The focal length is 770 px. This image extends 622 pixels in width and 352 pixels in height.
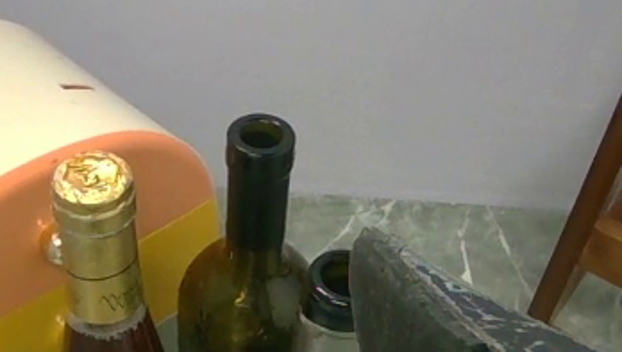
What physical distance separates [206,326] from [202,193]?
0.350ft

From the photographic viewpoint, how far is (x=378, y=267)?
0.130 meters

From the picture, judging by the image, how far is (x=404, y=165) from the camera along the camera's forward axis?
2.368 feet

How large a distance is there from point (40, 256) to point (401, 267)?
30.4cm

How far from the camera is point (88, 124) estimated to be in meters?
0.391

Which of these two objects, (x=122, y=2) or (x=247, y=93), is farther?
(x=247, y=93)

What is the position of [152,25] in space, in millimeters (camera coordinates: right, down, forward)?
(-133, -126, 631)

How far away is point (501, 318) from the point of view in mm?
103

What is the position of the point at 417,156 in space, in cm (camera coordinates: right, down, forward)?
(9.2, -1.8, 71.7)

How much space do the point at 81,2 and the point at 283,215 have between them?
1.177 feet

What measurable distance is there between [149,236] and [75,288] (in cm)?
16.2

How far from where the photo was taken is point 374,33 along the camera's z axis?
25.18 inches

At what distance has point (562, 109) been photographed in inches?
27.13

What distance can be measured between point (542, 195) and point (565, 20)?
0.584ft

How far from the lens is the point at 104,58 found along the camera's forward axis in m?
0.650

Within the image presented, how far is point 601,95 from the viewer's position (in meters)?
0.680

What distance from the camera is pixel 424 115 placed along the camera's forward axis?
0.690 meters

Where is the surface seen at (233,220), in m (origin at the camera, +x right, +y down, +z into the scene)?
(-0.036, 0.020, 0.350)

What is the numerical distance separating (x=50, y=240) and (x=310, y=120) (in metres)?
0.353
